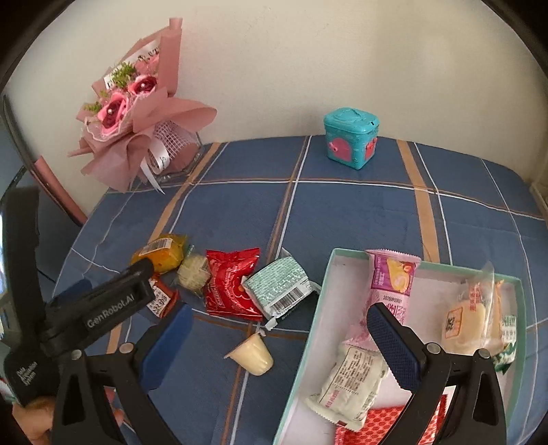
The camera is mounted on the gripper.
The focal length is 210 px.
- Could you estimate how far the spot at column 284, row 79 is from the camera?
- 33 cm
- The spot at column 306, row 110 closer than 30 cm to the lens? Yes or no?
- no
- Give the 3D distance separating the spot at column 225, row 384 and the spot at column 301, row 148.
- 42 cm
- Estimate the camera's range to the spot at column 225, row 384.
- 19 cm
